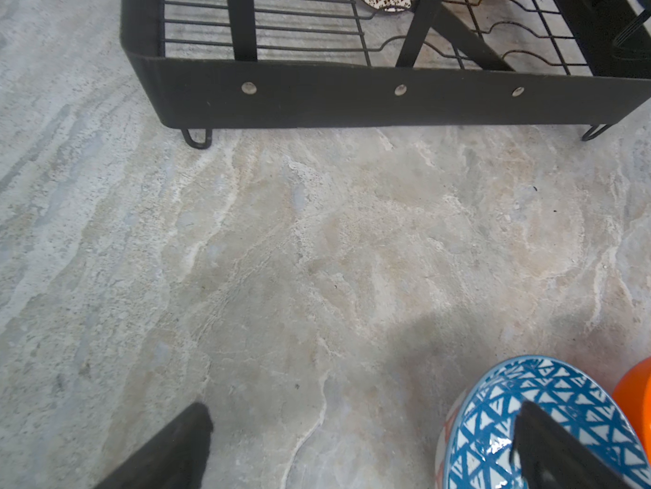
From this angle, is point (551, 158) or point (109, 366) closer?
point (109, 366)

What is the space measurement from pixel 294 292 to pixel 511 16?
0.38 metres

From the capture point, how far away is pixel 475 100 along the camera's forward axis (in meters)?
0.22

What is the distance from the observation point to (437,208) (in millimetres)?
246

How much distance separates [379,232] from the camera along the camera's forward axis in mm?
232

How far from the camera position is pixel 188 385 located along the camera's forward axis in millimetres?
187

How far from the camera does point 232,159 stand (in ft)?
0.78

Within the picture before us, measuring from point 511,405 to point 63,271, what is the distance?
27.8cm

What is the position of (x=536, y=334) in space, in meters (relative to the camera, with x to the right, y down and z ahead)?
(0.160, 0.064, 0.222)

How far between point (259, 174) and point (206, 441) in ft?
0.56

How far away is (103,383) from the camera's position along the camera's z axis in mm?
184

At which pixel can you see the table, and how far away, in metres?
[262, 242], 0.219 metres

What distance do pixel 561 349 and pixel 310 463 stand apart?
194 mm

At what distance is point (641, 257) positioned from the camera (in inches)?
10.13

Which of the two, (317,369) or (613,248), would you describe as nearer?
(317,369)

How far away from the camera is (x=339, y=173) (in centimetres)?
24.4

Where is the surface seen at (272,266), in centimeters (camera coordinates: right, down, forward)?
(-3.4, 1.3, 21.5)

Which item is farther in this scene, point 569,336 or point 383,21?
point 383,21
